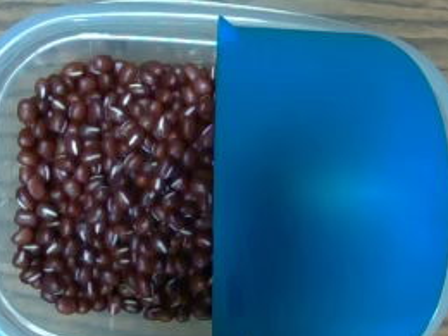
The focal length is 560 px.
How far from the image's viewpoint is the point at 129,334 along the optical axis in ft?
0.653

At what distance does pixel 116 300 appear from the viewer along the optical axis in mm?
198

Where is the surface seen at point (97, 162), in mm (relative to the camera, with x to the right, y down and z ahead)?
(-43, -2, 193)

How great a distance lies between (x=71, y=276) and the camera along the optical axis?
195mm

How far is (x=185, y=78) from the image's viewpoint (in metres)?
0.198

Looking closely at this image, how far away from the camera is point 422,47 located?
25.2cm

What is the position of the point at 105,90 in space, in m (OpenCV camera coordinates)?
(-0.041, -0.027, 0.195)

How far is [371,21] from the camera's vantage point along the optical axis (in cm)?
25.0

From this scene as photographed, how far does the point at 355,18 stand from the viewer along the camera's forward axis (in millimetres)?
249

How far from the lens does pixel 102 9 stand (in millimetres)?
169

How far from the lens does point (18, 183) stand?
0.194 meters

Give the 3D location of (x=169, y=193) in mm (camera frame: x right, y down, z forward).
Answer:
(-19, 9, 193)

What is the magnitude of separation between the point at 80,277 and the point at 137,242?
2.4 cm
